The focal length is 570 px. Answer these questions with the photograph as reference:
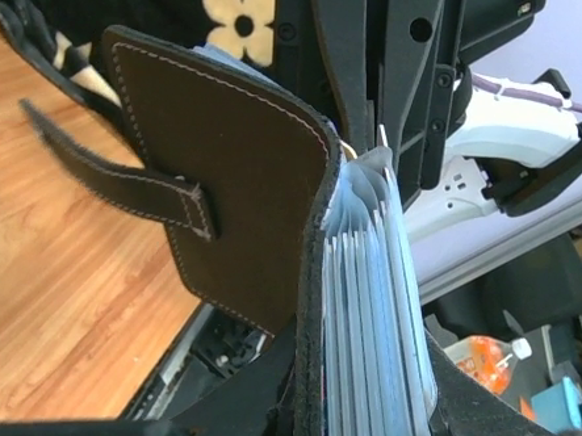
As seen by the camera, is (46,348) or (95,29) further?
(95,29)

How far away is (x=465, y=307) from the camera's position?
253.9cm

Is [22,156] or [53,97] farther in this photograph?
[53,97]

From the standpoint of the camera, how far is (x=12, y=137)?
23.47 inches

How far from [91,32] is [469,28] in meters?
0.514

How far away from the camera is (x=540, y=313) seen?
2514 mm

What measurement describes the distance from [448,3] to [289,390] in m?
0.178

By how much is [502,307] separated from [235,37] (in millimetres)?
2192

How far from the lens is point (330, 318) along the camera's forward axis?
3.80 inches

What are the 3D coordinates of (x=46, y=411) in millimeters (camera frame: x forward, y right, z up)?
(474, -194, -156)

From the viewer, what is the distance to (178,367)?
0.596 metres

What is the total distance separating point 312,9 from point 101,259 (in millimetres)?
461

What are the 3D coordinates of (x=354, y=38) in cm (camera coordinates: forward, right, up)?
(18.6, 2.1, 5.8)

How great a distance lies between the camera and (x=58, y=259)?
0.560 metres

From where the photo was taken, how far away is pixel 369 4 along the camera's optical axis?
19.2 cm

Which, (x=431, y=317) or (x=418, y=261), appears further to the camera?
(x=431, y=317)

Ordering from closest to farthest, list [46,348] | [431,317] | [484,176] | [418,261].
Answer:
[46,348], [484,176], [418,261], [431,317]

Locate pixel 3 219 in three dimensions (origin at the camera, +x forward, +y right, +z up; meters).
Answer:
(0.538, -0.252, -0.003)

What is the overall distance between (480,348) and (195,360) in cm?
49.2

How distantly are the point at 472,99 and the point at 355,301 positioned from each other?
1.123 feet

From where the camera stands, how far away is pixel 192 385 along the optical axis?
23.55 inches

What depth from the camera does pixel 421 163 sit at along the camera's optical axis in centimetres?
22.5

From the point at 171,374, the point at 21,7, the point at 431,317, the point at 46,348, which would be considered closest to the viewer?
the point at 46,348
